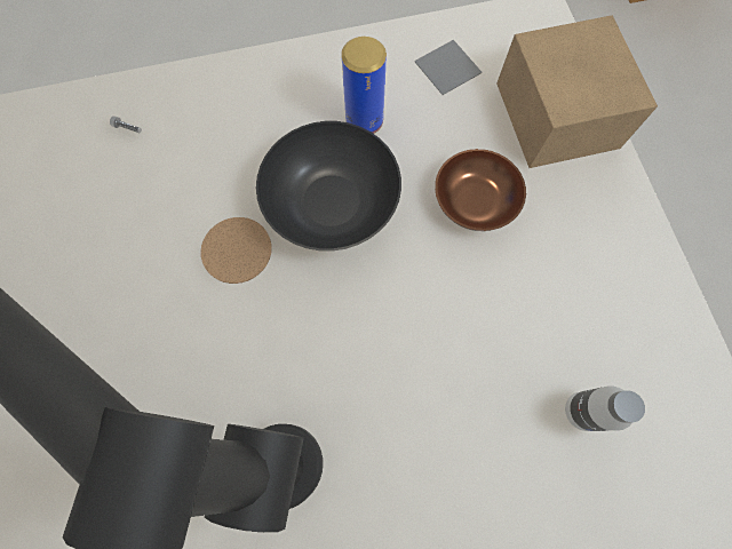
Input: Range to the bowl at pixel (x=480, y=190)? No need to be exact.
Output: About 26in.
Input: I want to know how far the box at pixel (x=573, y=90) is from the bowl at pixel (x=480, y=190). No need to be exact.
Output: roughly 6in
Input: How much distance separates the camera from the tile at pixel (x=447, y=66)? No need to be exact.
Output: About 29in from the camera.
